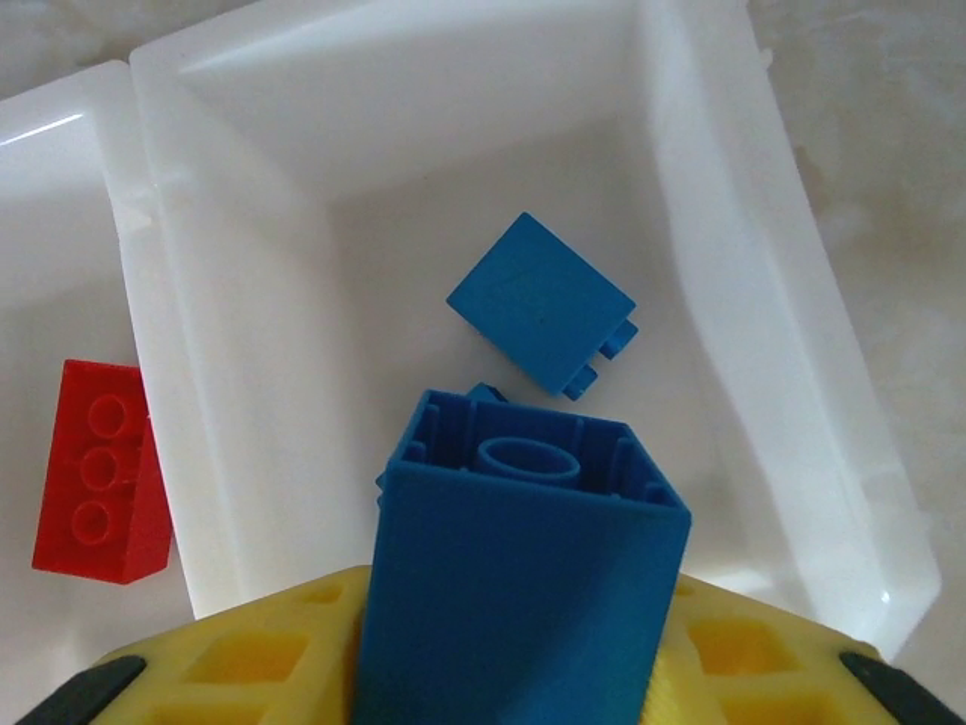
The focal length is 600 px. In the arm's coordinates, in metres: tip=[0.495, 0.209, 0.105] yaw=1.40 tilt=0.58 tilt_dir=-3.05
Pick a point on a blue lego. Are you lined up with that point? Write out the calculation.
Blue lego: at (532, 536)
Going straight down, the gripper lands at: (487, 593)
Error right in the image ≈ 0.010 m
Error up in the image ≈ 0.015 m
Image right, in the arm's axes = (cos(yaw), sin(yaw)) = (cos(1.40), sin(1.40)) = (0.170, 0.985)
Image up, in the arm's axes = (-sin(yaw), cos(yaw)) = (-0.985, 0.170)
Move = error right · image right + error up · image up = 0.010 · (0.170, 0.985) + 0.015 · (-0.985, 0.170) = (-0.013, 0.012) m
Goal = tip + move = (0.495, 0.209) + (-0.013, 0.012) = (0.482, 0.221) m
Length of the move = √((-0.013)² + 0.012²) = 0.018 m
Lined up (within 0.02 m)? 0.018 < 0.02, so yes
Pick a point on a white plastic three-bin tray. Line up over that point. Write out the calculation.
White plastic three-bin tray: at (296, 169)
Going straight down, the gripper lands at: (487, 593)
Error right in the image ≈ -0.062 m
Error up in the image ≈ 0.099 m
Image right, in the arm's axes = (cos(yaw), sin(yaw)) = (cos(1.40), sin(1.40)) = (0.170, 0.985)
Image up, in the arm's axes = (-sin(yaw), cos(yaw)) = (-0.985, 0.170)
Move = error right · image right + error up · image up = -0.062 · (0.170, 0.985) + 0.099 · (-0.985, 0.170) = (-0.108, -0.044) m
Goal = tip + move = (0.495, 0.209) + (-0.108, -0.044) = (0.387, 0.165) m
Length of the move = √((-0.108)² + (-0.044)²) = 0.117 m
Lined up already (within 0.02 m)? 0.117 ≥ 0.02, so no
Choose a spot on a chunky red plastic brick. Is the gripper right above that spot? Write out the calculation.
Chunky red plastic brick: at (106, 520)
Going straight down, the gripper lands at: (487, 593)
Error right in the image ≈ -0.127 m
Error up in the image ≈ -0.001 m
Image right, in the arm's axes = (cos(yaw), sin(yaw)) = (cos(1.40), sin(1.40)) = (0.170, 0.985)
Image up, in the arm's axes = (-sin(yaw), cos(yaw)) = (-0.985, 0.170)
Move = error right · image right + error up · image up = -0.127 · (0.170, 0.985) + (-0.001) · (-0.985, 0.170) = (-0.021, -0.125) m
Goal = tip + move = (0.495, 0.209) + (-0.021, -0.125) = (0.474, 0.084) m
Length of the move = √((-0.021)² + (-0.125)²) = 0.127 m
Lined up (within 0.02 m)? 0.127 ≥ 0.02, so no
